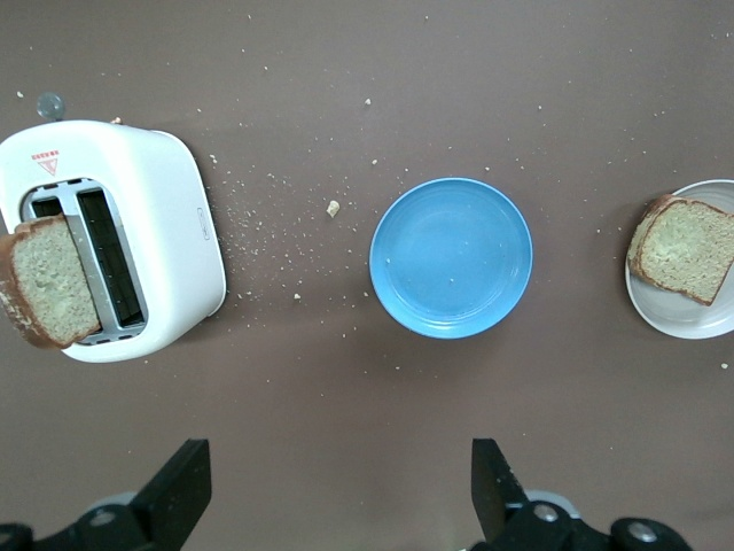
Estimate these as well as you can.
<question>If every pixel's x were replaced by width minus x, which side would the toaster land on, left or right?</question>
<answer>Right</answer>
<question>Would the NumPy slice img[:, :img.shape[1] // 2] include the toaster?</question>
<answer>Yes</answer>
